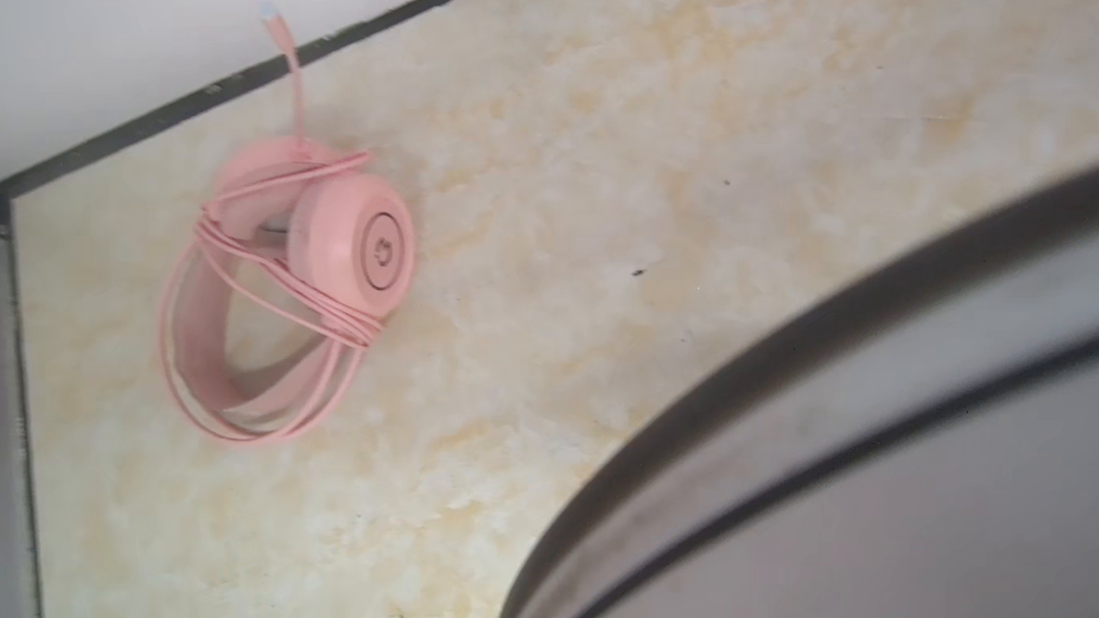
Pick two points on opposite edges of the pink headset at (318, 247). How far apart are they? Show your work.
True size ≈ 15.6 cm
Opposite edges: (202, 207), (411, 279)
Size in the image = √((411 − 202)² + (279 − 207)²) = 221 px
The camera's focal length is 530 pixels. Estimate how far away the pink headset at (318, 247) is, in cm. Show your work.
Depth = focal length × true size ÷ size in the image = 530 × 15.6 ÷ 221 = 37.4 cm
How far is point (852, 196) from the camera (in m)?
0.390
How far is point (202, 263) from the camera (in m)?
0.420
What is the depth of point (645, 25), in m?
0.445
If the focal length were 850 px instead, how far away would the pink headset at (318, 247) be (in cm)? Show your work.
Depth = focal length × true size ÷ size in the image = 850 × 15.6 ÷ 221 = 60.0 cm
